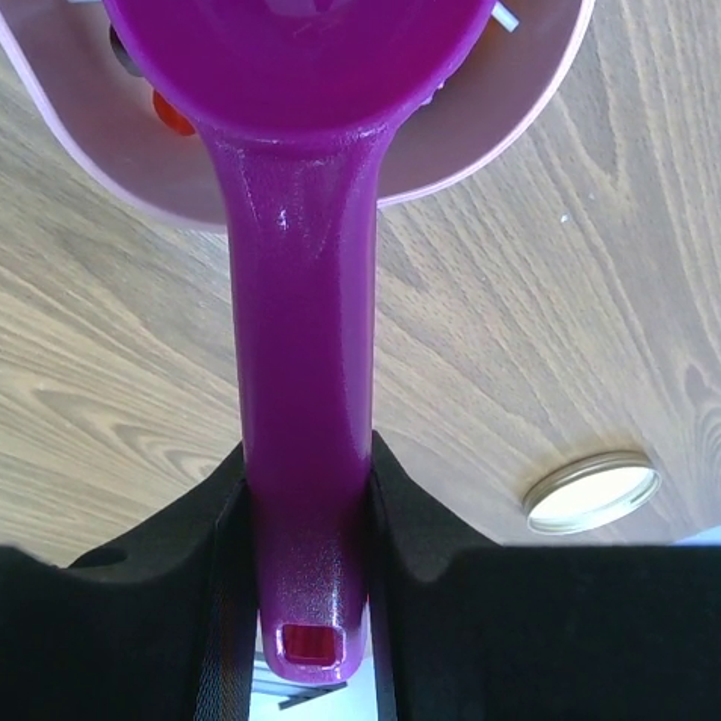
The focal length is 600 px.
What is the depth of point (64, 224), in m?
0.170
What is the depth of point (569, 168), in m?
0.187
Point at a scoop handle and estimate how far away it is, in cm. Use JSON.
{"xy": [301, 298], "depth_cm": 9.3}
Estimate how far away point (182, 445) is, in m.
0.265
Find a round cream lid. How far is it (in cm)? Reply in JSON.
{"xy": [593, 492], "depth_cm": 37.9}
